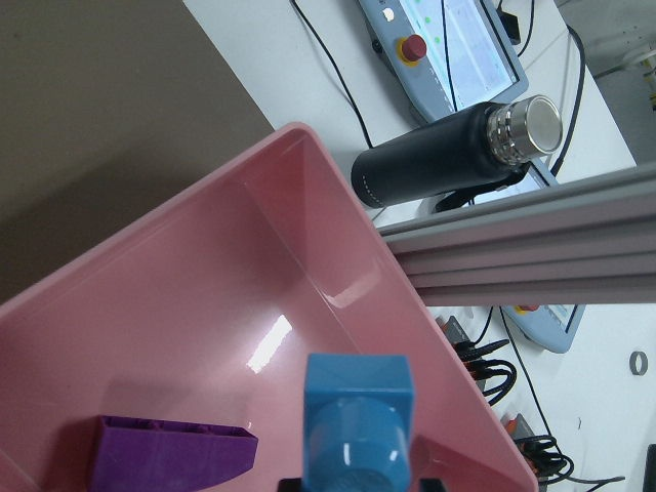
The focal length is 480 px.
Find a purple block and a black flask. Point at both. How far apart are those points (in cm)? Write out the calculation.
Purple block: at (174, 451), depth: about 28.6 cm
Black flask: at (451, 168), depth: about 43.2 cm
Offset in the image plane: about 28.1 cm
Depth offset = 43.2 - 28.6 = 14.6 cm
Distance = sqrt(offset in the image plane^2 + depth offset^2) = sqrt(28.1^2 + 14.6^2) = 31.7 cm
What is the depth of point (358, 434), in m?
0.13
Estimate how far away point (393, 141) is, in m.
0.51
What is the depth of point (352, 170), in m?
0.55
